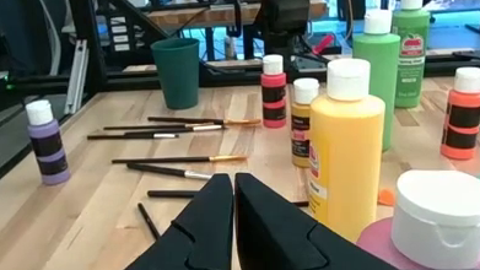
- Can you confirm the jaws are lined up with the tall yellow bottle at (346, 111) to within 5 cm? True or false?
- false
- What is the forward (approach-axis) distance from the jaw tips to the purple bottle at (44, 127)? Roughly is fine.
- 33 cm
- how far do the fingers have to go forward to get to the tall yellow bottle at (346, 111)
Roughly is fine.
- 15 cm
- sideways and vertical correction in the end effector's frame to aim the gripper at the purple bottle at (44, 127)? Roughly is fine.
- left 19 cm and down 10 cm
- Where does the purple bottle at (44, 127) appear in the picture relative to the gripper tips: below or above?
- above
